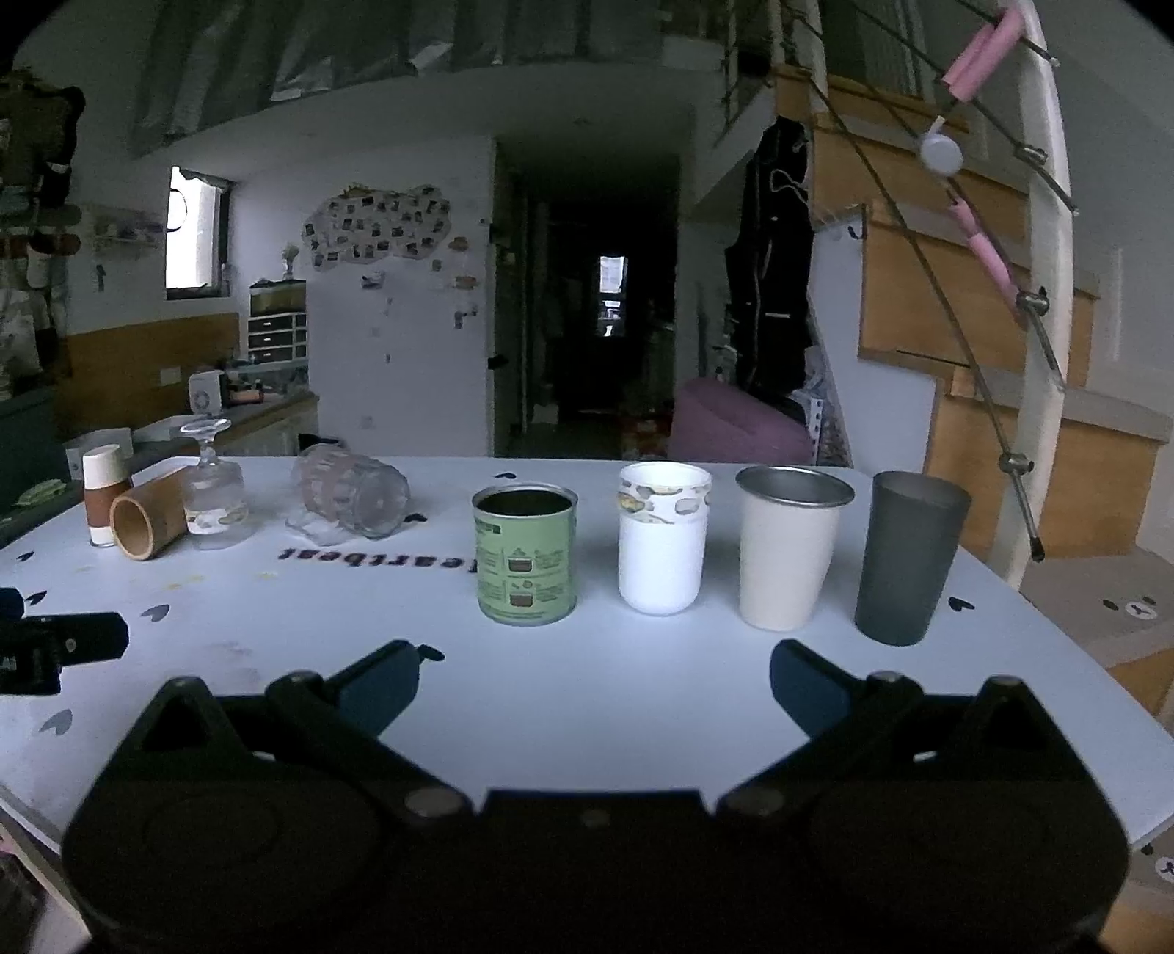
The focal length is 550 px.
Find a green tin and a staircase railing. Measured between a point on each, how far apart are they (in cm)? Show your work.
Green tin: pixel (525, 553), depth ≈ 35.2 cm
Staircase railing: pixel (1028, 293), depth ≈ 38.6 cm
Difference in the image plane ≈ 53.1 cm
Depth difference = 38.6 - 35.2 = 3.4 cm
Distance = √(difference in the image plane² + depth difference²) = √(53.1² + 3.4²) = 53.2 cm
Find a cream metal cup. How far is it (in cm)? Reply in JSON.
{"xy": [789, 557], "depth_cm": 33.9}
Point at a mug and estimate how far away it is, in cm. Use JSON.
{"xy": [352, 494], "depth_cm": 46.5}
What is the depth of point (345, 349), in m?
2.801
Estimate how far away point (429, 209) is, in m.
2.555
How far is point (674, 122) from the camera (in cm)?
214.4
